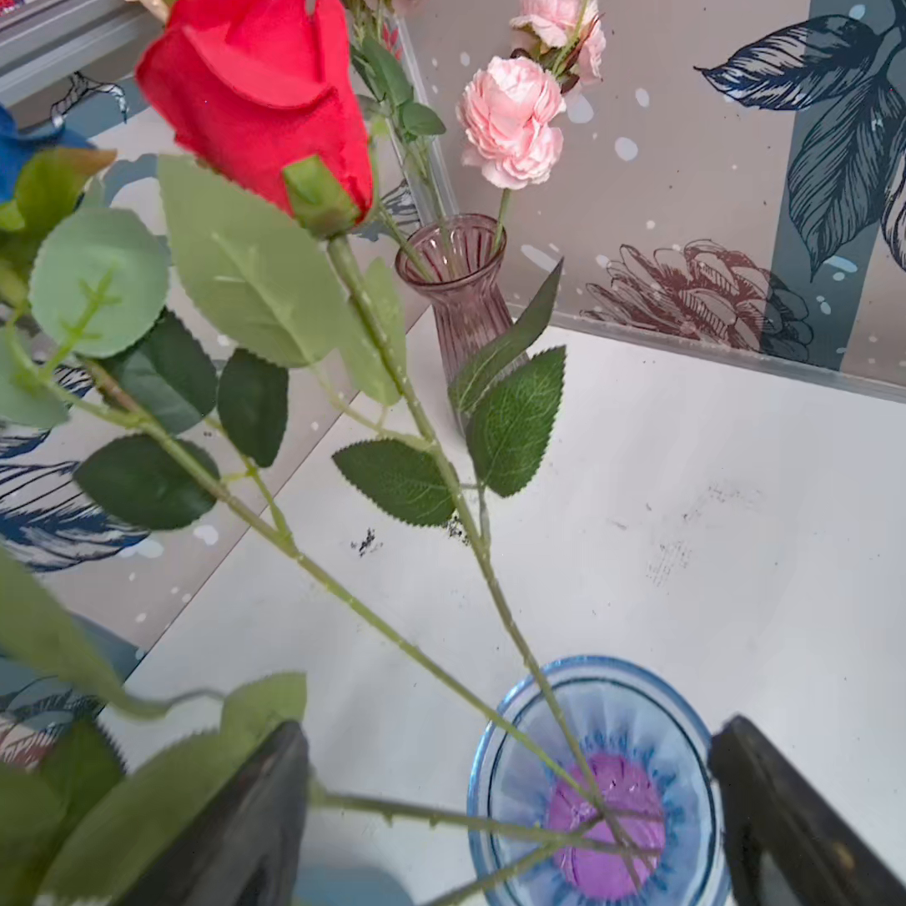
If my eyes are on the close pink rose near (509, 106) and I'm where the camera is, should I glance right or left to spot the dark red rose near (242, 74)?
left
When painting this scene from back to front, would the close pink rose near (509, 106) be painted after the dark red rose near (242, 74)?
no
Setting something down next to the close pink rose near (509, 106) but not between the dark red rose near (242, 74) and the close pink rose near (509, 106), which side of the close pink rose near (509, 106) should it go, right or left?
right
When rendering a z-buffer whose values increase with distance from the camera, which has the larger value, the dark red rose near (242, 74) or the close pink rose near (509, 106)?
the close pink rose
